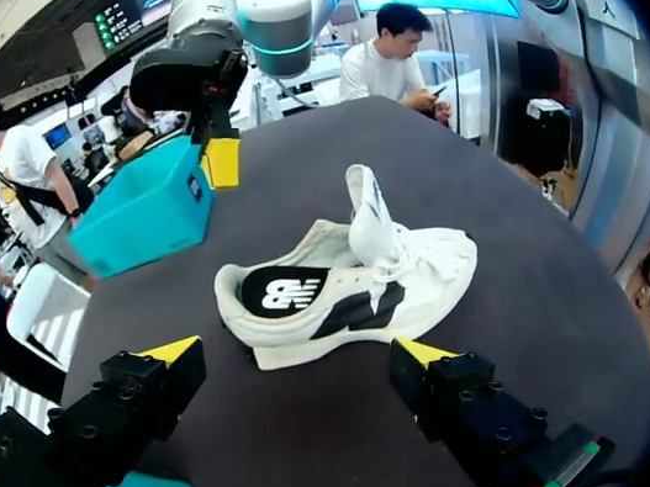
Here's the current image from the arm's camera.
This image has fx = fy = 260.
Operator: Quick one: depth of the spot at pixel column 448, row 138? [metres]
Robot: 0.561 m
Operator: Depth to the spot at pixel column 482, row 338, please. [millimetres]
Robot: 238 mm
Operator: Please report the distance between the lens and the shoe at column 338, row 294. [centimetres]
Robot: 21.0 cm
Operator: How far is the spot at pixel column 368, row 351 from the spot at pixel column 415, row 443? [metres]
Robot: 0.114 m
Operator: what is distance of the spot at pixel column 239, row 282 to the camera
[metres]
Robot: 0.238 m
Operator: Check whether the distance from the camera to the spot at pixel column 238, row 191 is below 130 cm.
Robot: Yes
